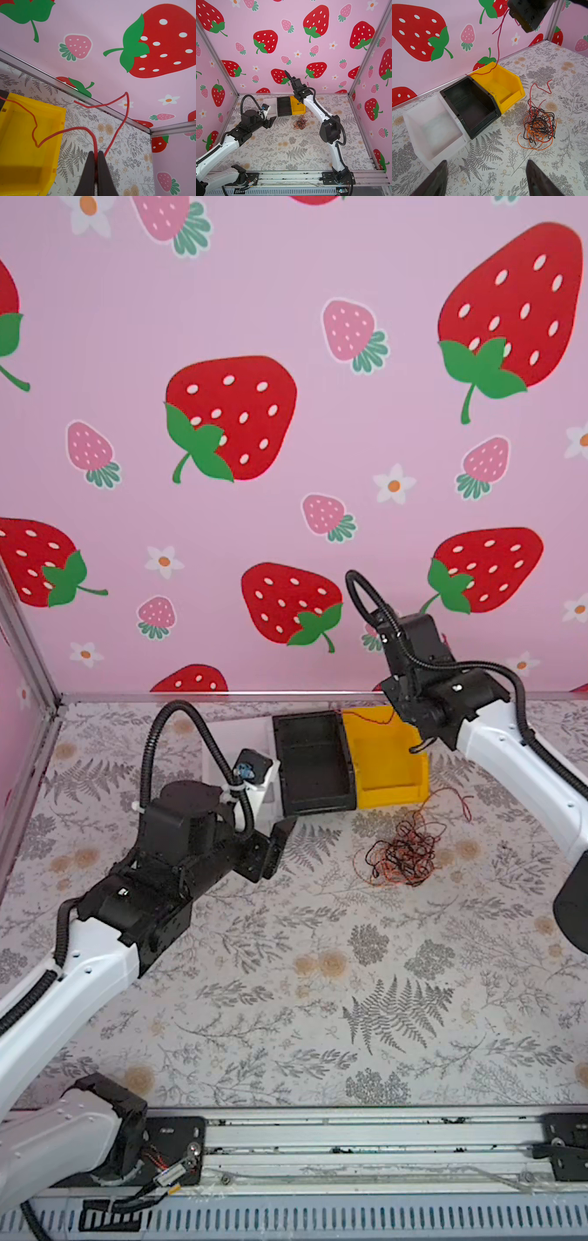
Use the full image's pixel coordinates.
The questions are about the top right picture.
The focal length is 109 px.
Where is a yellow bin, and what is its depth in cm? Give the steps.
Pixel: (513, 96)
Edges: (485, 65), (516, 102)
Size in pixels = sqrt((516 - 485)^2 + (102 - 65)^2) = 48 px
Actual size ≈ 18.5 cm
Depth = focal length * actual size / size in pixels = 109 * 18.5 / 48 = 42.0 cm
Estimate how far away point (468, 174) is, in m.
0.292
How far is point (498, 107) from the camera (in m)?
0.353
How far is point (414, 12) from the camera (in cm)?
34.2
